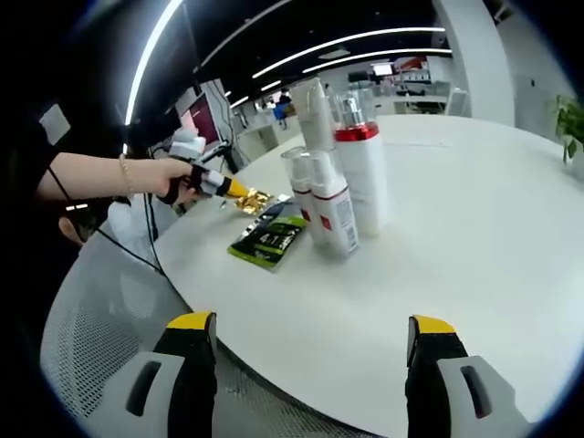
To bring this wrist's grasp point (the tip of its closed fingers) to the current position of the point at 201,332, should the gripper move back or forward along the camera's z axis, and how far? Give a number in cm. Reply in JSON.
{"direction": "back", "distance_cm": 5.0}

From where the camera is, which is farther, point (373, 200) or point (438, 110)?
point (438, 110)

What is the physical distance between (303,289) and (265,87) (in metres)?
5.983

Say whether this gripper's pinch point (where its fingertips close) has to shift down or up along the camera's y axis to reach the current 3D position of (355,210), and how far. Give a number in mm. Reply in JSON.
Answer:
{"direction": "up", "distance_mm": 75}

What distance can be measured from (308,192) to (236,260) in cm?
16.4

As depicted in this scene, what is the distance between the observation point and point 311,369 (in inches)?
5.08

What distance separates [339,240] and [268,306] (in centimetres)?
10.4

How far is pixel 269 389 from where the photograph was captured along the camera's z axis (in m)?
0.129

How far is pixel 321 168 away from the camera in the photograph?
0.157 m

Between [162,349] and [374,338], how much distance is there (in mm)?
150

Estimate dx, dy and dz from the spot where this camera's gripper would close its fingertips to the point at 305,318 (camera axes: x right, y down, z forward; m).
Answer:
(-0.009, 0.032, 0.044)

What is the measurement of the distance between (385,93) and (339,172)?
385.9 cm

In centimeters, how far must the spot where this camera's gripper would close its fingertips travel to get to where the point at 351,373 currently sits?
6.6

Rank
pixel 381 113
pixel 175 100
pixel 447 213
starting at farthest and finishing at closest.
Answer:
pixel 381 113 > pixel 175 100 > pixel 447 213

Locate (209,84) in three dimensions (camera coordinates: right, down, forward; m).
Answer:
(-2.505, -3.837, 3.620)

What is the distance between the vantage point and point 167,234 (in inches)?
19.20

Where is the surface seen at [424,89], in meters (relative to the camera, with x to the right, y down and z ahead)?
(1.888, -2.152, 1.966)

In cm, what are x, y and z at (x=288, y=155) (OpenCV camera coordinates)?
(-1.4, -7.2, 18.2)

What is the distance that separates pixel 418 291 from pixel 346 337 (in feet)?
0.261

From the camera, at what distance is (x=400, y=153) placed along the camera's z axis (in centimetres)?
40.4

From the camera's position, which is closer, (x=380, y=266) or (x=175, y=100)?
(x=380, y=266)

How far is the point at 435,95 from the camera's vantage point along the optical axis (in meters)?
2.018

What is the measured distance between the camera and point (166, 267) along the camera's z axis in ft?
1.097

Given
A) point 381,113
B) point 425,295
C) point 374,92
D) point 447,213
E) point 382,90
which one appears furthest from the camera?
point 374,92

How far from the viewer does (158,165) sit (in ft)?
0.811

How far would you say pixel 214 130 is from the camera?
637 mm

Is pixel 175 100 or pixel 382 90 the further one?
pixel 382 90
